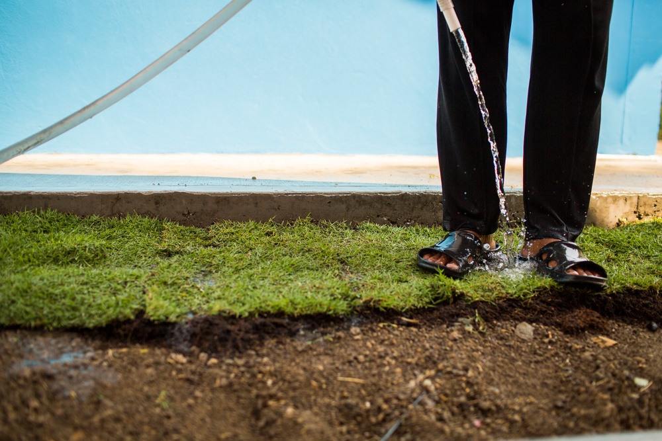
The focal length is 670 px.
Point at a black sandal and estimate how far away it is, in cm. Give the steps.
Pixel: (455, 250)
Endpoints: (418, 266), (497, 246)
Span in the image = √((497 - 418)² + (266 - 246)²) = 81 px
Actual span ≈ 22.0 cm
Distance from the camera = focal length × actual span / span in the image = 670 × 22.0 / 81 = 182.0 cm
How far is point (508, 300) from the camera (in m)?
1.678
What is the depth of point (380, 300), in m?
1.631
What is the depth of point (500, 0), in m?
1.750
